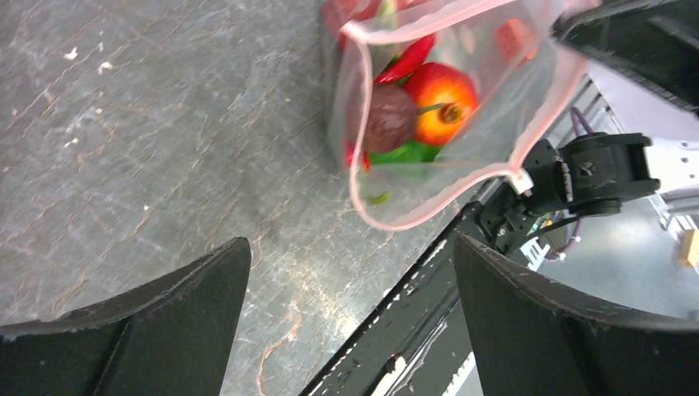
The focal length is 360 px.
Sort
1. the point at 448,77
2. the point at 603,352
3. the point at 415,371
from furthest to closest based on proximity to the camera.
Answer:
the point at 415,371 → the point at 448,77 → the point at 603,352

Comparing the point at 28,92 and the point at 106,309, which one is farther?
the point at 28,92

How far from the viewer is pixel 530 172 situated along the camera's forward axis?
18.26 inches

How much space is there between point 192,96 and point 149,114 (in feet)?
0.134

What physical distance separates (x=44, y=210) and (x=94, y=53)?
13.9 cm

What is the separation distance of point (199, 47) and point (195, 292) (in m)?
0.317

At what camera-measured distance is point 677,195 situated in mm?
654

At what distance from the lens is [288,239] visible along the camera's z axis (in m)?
0.342

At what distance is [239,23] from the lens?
364mm

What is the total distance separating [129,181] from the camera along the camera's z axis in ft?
0.966

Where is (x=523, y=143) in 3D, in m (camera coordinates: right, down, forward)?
(0.105, -0.034, 0.221)

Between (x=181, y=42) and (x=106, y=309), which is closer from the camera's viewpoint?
(x=106, y=309)

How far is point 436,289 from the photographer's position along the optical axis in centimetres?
40.3

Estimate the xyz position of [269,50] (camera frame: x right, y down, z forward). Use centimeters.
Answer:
(-9.0, -15.5, 37.2)

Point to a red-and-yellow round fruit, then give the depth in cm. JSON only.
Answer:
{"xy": [440, 91], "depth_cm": 26.1}

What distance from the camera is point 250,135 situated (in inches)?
13.61

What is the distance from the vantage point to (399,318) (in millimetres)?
376

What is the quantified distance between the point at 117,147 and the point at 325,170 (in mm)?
185
